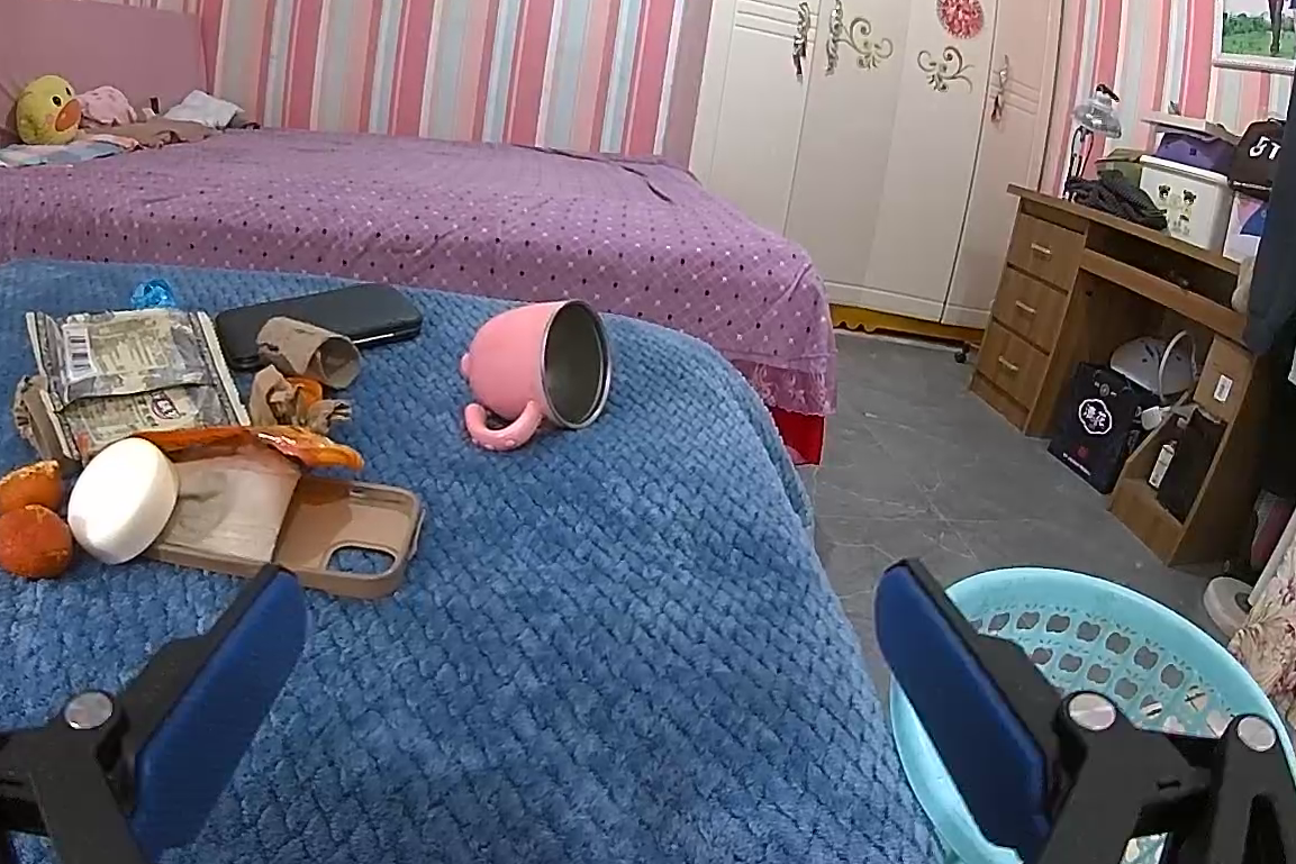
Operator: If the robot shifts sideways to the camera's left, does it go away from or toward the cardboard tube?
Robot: toward
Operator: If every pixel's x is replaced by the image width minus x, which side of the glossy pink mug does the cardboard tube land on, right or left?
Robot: right
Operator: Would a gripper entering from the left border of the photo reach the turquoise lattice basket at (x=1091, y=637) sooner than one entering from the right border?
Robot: no
